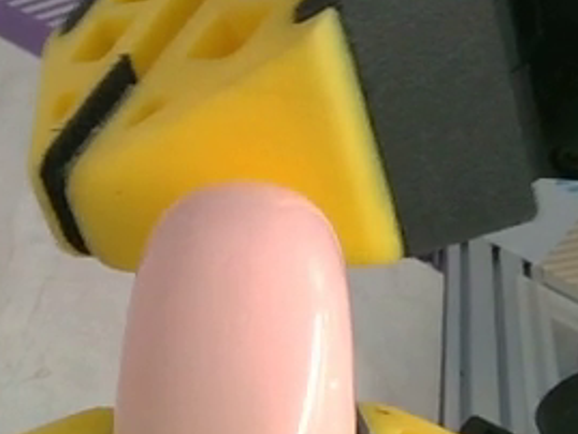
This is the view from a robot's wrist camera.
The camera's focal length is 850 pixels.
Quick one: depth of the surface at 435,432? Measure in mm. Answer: 83 millimeters.
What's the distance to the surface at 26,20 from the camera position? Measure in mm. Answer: Close to 692 millimeters.
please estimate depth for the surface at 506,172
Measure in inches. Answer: Depth: 4.8 inches.
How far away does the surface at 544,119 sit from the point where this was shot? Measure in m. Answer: Close to 0.146 meters.
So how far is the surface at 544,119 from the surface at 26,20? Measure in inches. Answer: 24.7 inches or so.
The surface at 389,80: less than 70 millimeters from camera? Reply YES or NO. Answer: NO
